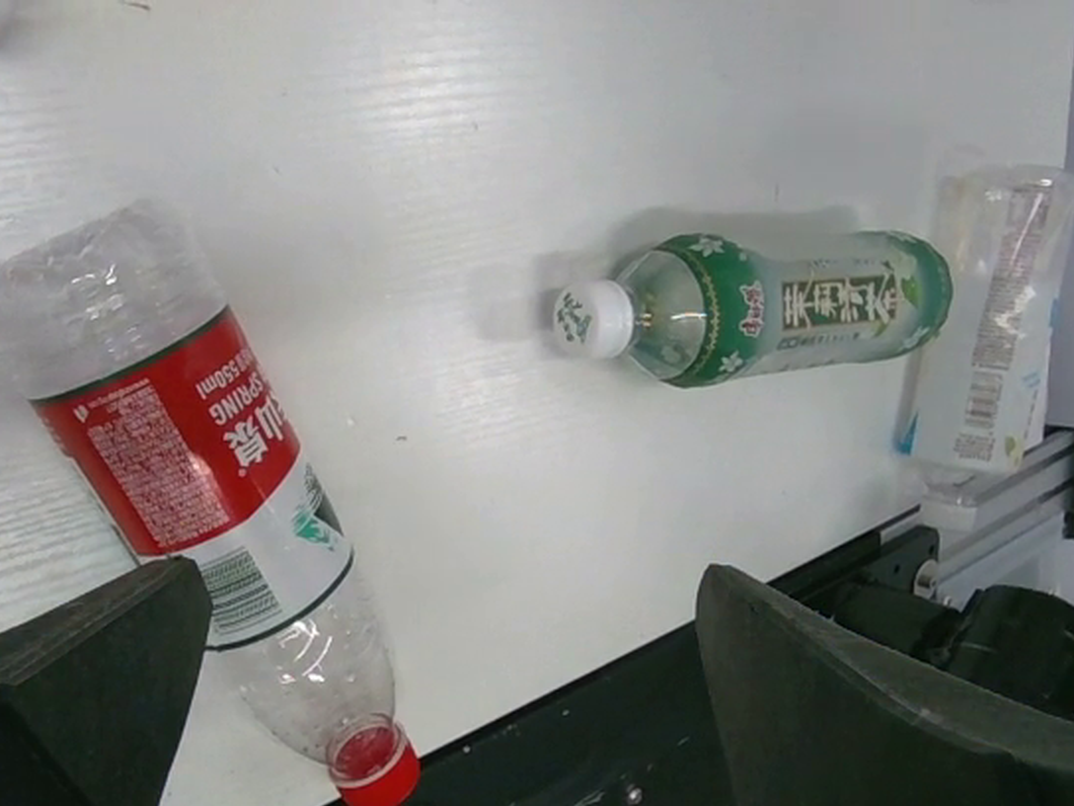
Operator: Give the horizontal direction the bottle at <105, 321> has to move in to be centred in the image.
Robot: right
Operator: Which is it in the photo: is the white cap at <595, 315> to the left or to the right of the bottle?
Robot: right
Operator: Is the white cap at <595, 315> narrow enough for gripper fingers that max out at 0.01 metres? Yes or no?
Robot: no
